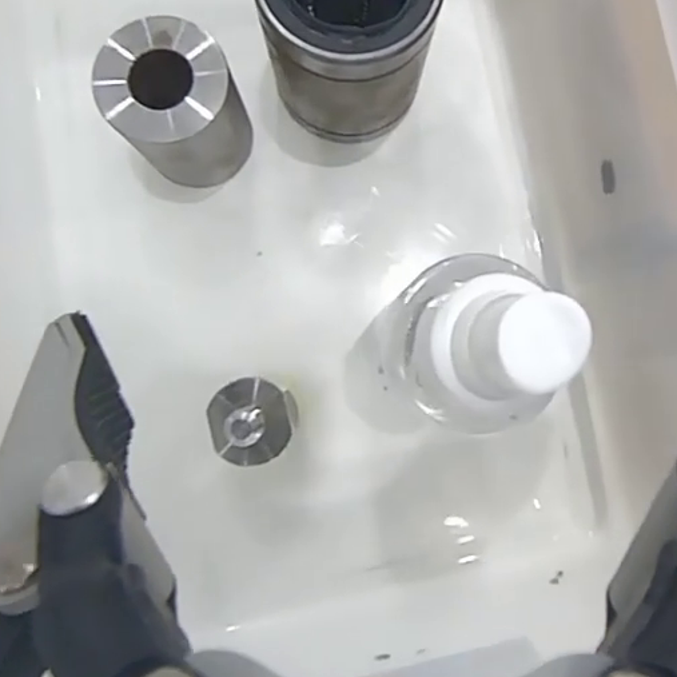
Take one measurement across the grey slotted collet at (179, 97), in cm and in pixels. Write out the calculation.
True span ≈ 3.6 cm
Edge pixels: (132, 145), (224, 53)
Span in pixels = sqrt((224 - 132)^2 + (145 - 53)^2) = 130 px
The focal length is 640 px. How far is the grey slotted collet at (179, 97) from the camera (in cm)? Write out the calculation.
Distance = focal length * true span / span in pixels = 640 * 3.6 / 130 = 17.7 cm
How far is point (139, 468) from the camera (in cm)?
21.6
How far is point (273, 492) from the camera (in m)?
0.220
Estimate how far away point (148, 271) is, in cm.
22.2
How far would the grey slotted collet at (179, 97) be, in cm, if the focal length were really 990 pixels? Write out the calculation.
Distance = focal length * true span / span in pixels = 990 * 3.6 / 130 = 27.4 cm
